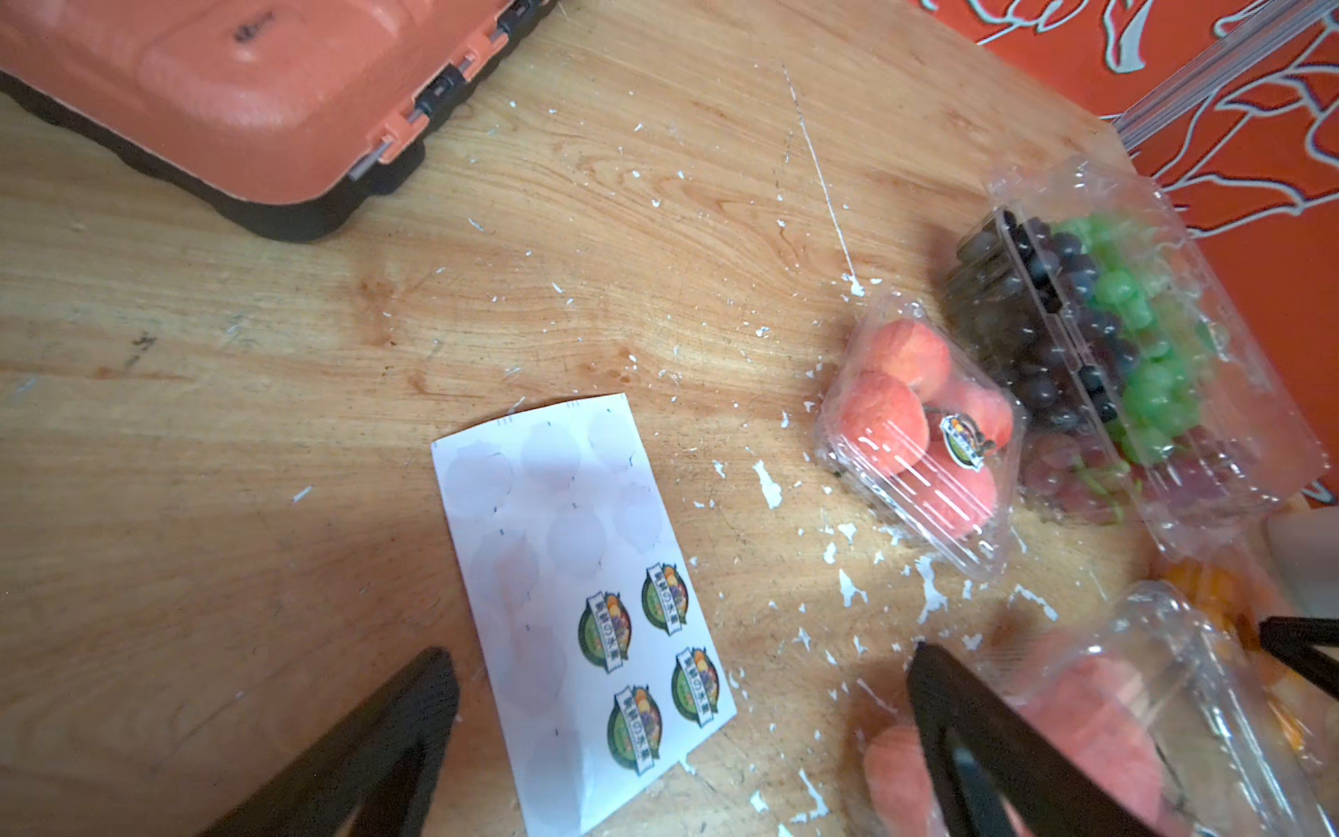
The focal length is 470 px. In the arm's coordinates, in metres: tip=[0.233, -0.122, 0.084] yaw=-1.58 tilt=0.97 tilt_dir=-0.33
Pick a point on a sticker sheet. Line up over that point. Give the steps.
Sticker sheet: at (607, 672)
Going straight down, the gripper lands at: (589, 657)
Offset right in the image ~ 0.006 m
Offset up in the image ~ -0.004 m
Image right, in the arm's axes = (cos(yaw), sin(yaw)) = (cos(-1.58), sin(-1.58)) = (-0.009, -1.000)
Image up, in the arm's axes = (-sin(yaw), cos(yaw)) = (1.000, -0.009)
Move = offset right * image right + offset up * image up = 0.006 * (-0.009, -1.000) + (-0.004) * (1.000, -0.009) = (-0.004, -0.006) m
Goal = tip + move = (0.233, -0.122) + (-0.004, -0.006) = (0.229, -0.128) m
Length of the move = sqrt((-0.004)**2 + (-0.006)**2) = 0.007 m
Lined up before the move (within 0.02 m)? 0.007 < 0.02, so yes
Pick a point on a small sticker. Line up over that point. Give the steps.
Small sticker: at (694, 684)
Going straight down, the gripper lands at: (589, 657)
Offset right in the image ~ 0.038 m
Offset up in the image ~ -0.009 m
Image right, in the arm's axes = (cos(yaw), sin(yaw)) = (cos(-1.58), sin(-1.58)) = (-0.009, -1.000)
Image up, in the arm's axes = (-sin(yaw), cos(yaw)) = (1.000, -0.009)
Move = offset right * image right + offset up * image up = 0.038 * (-0.009, -1.000) + (-0.009) * (1.000, -0.009) = (-0.009, -0.038) m
Goal = tip + move = (0.233, -0.122) + (-0.009, -0.038) = (0.224, -0.160) m
Length of the move = sqrt((-0.009)**2 + (-0.038)**2) = 0.039 m
Lined up before the move (within 0.02 m)? 0.039 >= 0.02, so no
